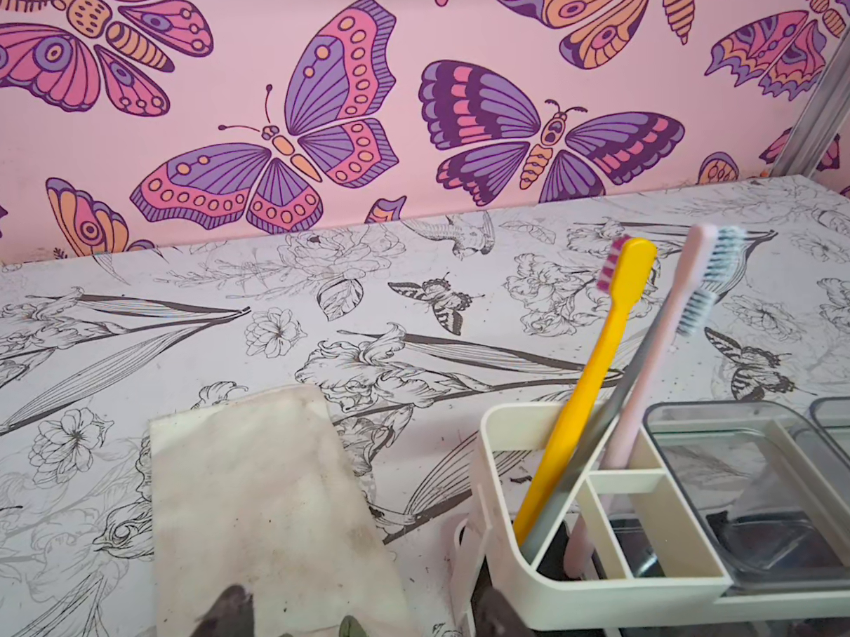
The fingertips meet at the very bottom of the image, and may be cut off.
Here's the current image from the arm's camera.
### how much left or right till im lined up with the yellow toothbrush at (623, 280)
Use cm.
right 10

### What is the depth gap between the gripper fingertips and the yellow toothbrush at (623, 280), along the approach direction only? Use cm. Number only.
11

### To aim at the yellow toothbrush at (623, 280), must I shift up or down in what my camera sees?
up

